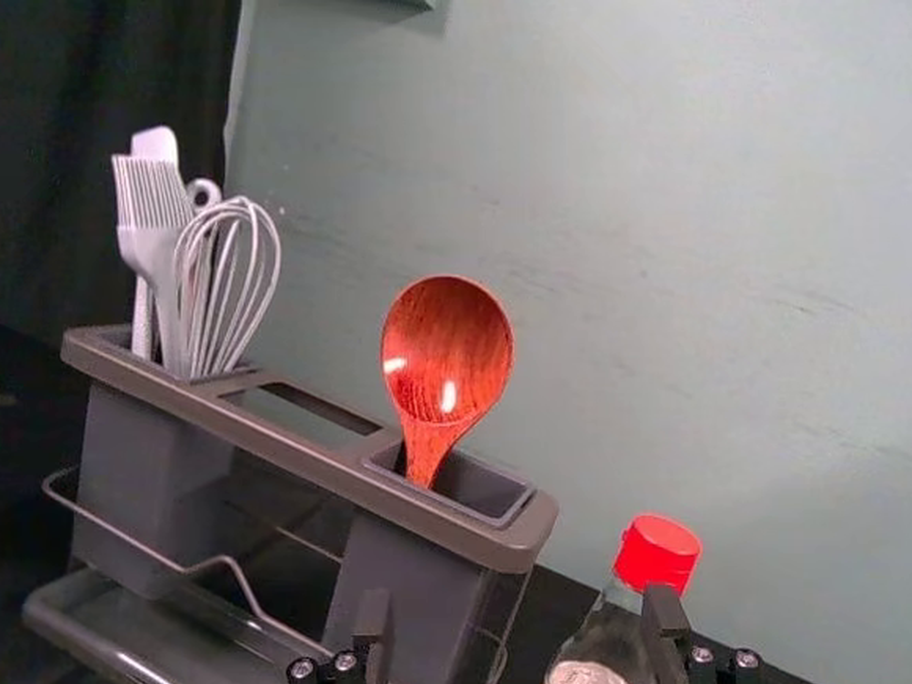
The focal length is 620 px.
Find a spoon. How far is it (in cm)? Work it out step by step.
Pixel: (447, 334)
Edges: (389, 390), (511, 363)
Size in pixels = sqrt((511 - 389)^2 + (390 - 363)^2) = 125 px
Physical size ≈ 5.6 cm
Distance = focal length * physical size / size in pixels = 620 * 5.6 / 125 = 27.8 cm
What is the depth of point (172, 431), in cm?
27.9
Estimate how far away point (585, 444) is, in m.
0.815
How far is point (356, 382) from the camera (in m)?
0.899
